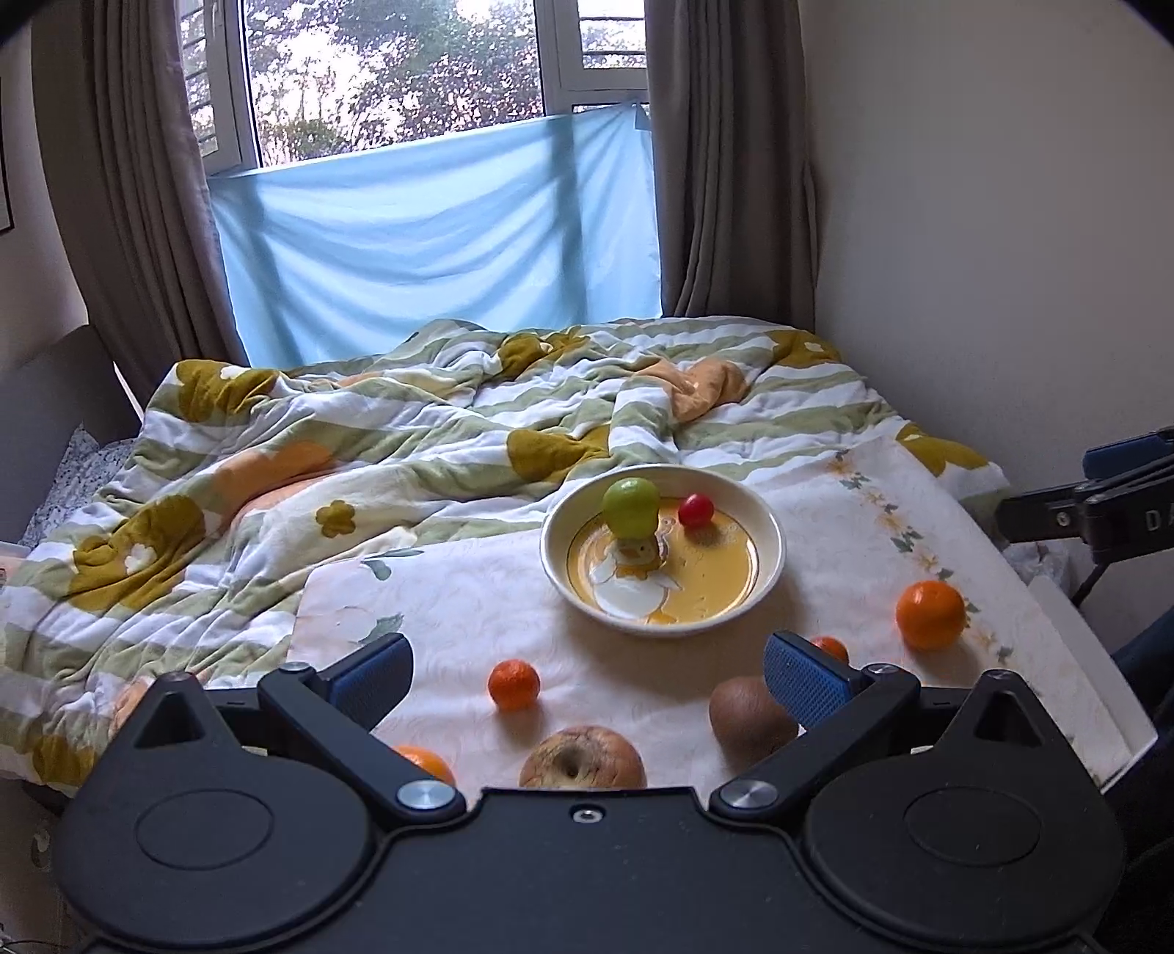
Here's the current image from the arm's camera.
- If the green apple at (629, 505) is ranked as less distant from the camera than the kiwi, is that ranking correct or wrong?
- Wrong
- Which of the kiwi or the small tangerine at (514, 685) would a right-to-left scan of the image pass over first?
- The kiwi
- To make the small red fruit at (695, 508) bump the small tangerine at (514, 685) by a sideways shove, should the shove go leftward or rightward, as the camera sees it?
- Leftward
